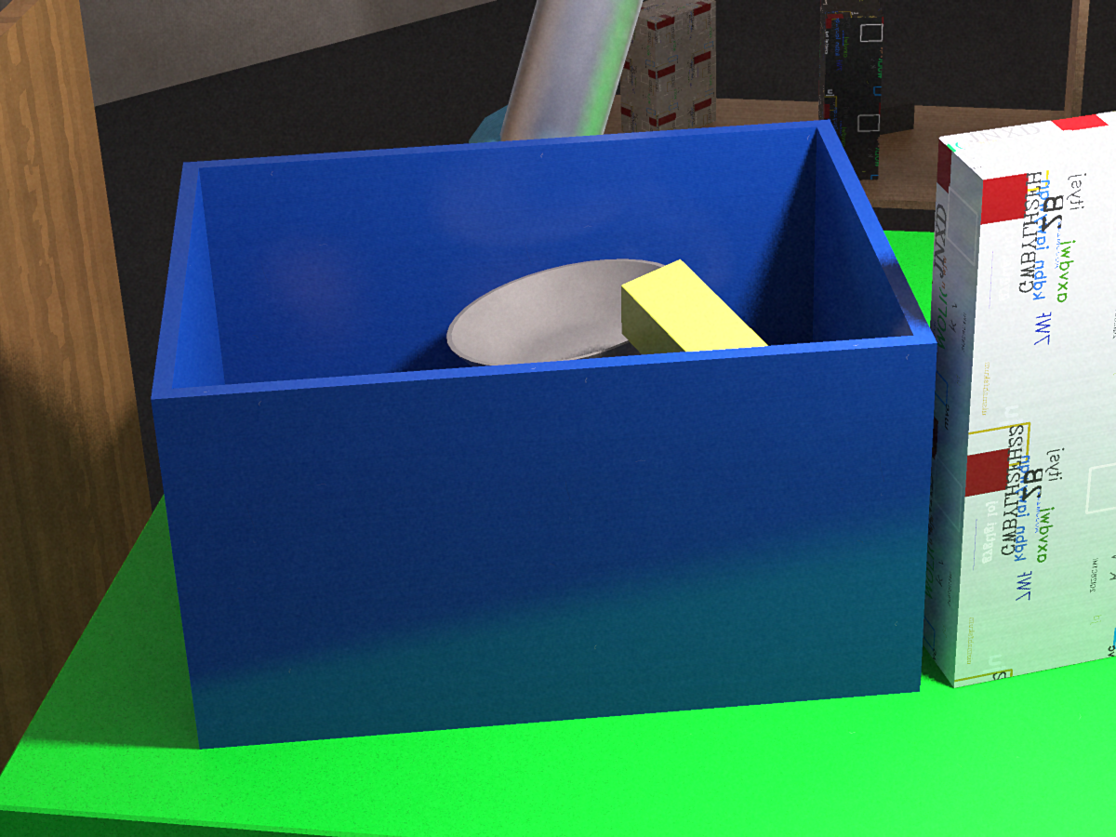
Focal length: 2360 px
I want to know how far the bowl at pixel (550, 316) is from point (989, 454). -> 0.32 m
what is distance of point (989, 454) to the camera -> 1.25 m
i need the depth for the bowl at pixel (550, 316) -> 1.46 m
